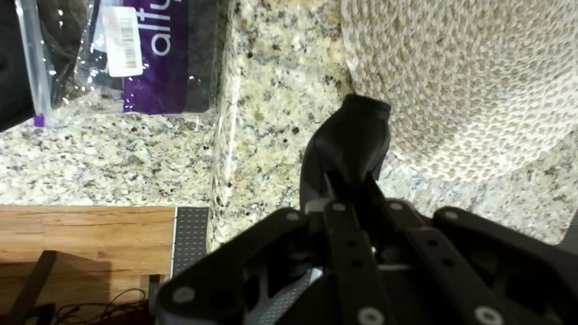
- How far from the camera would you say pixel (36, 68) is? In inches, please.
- 9.1 inches.
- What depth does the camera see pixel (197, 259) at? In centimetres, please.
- 142.9 centimetres.
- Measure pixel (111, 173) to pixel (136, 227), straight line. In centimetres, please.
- 105.1 centimetres.
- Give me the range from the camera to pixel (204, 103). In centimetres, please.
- 34.3 centimetres.
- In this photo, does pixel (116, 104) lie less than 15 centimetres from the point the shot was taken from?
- No.
